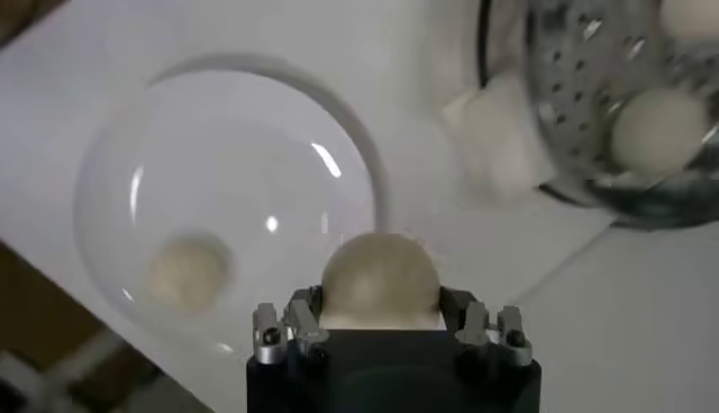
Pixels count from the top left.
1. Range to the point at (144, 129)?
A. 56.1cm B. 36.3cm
B
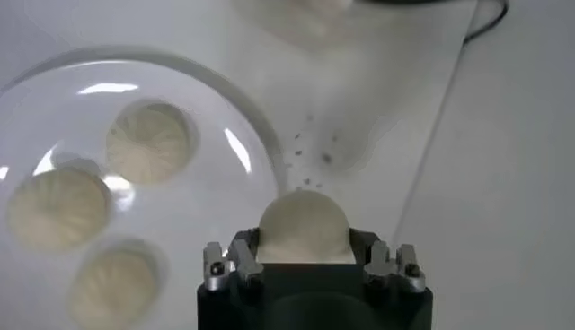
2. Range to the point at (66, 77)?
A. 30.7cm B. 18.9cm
A
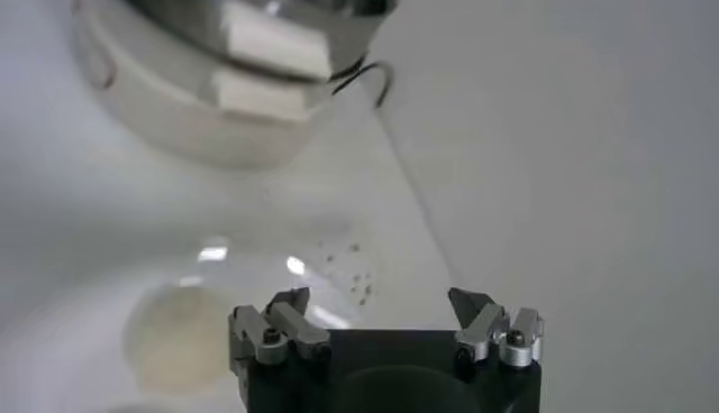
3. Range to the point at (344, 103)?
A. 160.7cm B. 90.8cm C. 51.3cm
C
